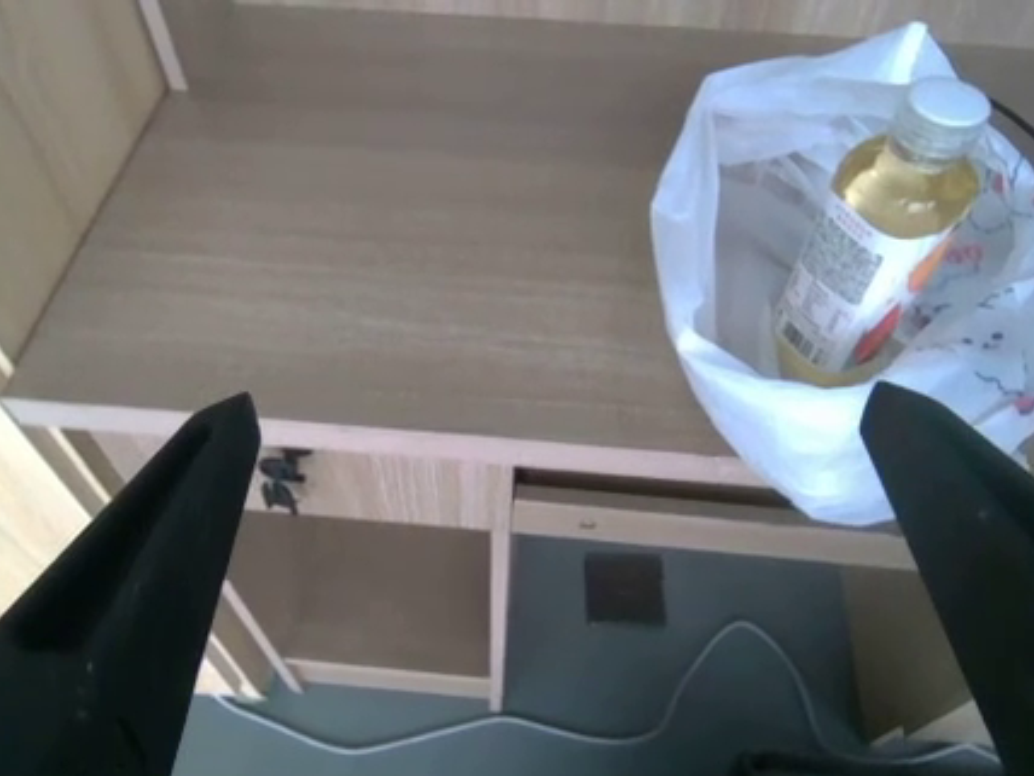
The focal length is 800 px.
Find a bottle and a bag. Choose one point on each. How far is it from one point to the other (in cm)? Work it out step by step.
Bottle: at (904, 182), depth ≈ 38.5 cm
Bag: at (786, 109), depth ≈ 51.9 cm
Difference across the image ≈ 9.3 cm
Depth difference = 51.9 - 38.5 = 13.4 cm
Straight-line distance = √(difference across the image² + depth difference²) = √(9.3² + 13.4²) = 16.3 cm
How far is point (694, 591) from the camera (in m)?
1.164
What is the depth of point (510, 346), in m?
0.503
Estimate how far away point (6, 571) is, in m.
0.724
